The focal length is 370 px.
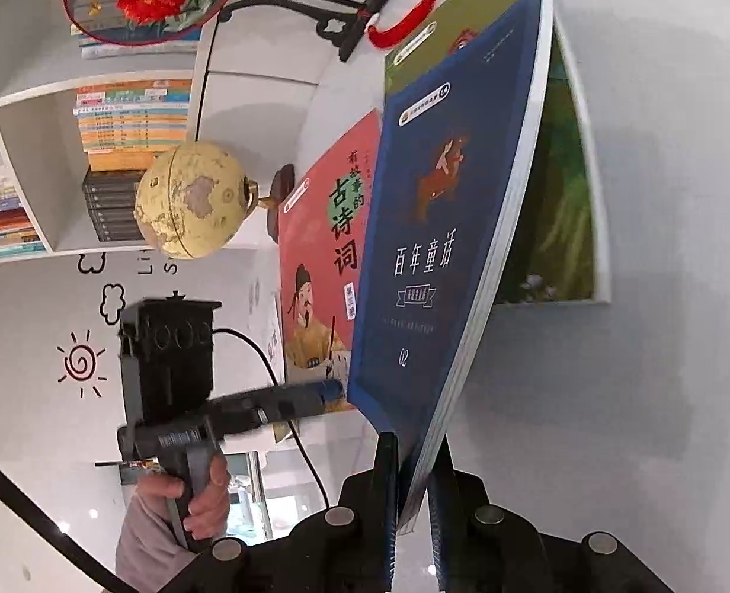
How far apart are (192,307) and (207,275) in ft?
6.373

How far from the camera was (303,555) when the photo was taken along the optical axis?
0.208 feet

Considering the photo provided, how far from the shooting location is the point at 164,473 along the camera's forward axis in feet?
0.771

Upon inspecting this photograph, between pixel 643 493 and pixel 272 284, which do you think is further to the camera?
pixel 272 284

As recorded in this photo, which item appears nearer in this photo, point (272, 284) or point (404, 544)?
point (404, 544)

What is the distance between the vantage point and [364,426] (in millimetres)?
291

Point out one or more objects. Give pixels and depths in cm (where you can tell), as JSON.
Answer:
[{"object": "white desk", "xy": [727, 345]}, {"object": "blue book", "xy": [436, 226]}, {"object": "red book", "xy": [325, 250], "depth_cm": 29.9}, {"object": "green book", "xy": [562, 208], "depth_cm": 12.9}]

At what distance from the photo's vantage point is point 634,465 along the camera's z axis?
92 millimetres

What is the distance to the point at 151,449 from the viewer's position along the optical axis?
0.205m

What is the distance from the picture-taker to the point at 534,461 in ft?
0.443

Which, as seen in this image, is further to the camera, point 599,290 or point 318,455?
point 318,455

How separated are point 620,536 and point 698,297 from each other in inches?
3.63

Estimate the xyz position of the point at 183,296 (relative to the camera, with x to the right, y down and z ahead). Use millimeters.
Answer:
(-1032, -31, 1911)

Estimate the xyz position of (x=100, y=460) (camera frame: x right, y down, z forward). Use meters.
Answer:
(-1.475, 0.797, 1.452)

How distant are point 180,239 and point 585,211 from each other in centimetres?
52.8

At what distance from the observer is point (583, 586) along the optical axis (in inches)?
1.92

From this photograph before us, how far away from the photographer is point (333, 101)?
1.388 ft

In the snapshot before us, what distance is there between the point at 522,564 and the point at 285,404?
7.22 inches
